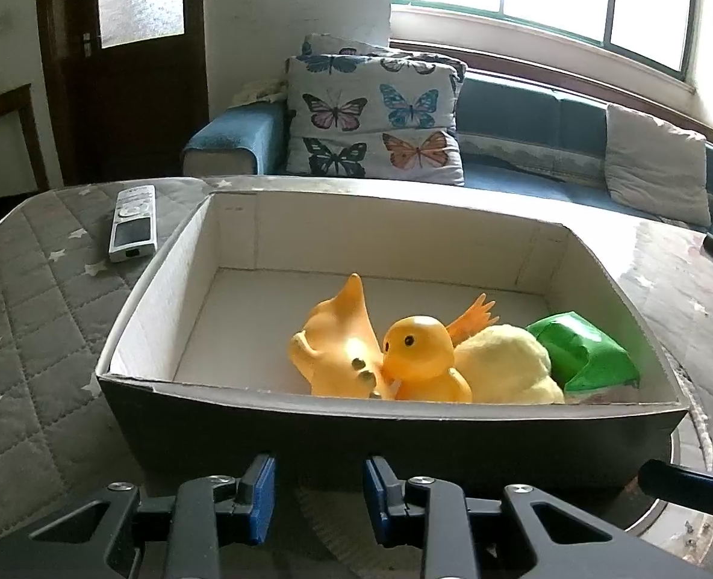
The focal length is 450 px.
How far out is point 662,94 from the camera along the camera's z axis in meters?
2.18

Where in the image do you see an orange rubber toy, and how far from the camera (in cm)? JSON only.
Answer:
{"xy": [337, 345], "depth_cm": 21.6}

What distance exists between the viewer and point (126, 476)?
20.2 cm

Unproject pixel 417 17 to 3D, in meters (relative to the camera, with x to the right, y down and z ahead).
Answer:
(0.358, -1.515, 2.166)

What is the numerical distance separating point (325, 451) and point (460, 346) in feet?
0.32

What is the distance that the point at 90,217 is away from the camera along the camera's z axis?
1.524 feet

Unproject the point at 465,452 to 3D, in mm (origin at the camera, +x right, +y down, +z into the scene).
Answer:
(48, 68, 181)

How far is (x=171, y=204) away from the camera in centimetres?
49.0

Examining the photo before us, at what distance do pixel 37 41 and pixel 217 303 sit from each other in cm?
239.6

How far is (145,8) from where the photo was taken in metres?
1.87

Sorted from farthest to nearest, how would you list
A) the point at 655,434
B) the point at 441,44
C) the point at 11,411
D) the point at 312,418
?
the point at 441,44 > the point at 11,411 > the point at 655,434 > the point at 312,418

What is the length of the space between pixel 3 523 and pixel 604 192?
7.089ft

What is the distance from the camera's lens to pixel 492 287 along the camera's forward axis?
366 mm

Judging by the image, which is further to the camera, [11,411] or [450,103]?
[450,103]

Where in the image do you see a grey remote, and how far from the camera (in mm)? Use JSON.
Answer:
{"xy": [132, 222], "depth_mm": 416}

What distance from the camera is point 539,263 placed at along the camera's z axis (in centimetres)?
35.2

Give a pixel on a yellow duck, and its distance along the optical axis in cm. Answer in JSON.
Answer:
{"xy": [421, 357], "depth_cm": 20.9}

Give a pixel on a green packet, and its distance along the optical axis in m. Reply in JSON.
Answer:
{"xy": [584, 357], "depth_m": 0.218}

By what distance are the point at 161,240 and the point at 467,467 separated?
1.169 ft

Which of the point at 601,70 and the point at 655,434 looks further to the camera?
the point at 601,70

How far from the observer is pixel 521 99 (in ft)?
5.66

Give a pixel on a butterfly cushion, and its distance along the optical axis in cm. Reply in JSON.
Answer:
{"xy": [373, 117], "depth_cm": 153.1}

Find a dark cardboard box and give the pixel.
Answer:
[379, 448]
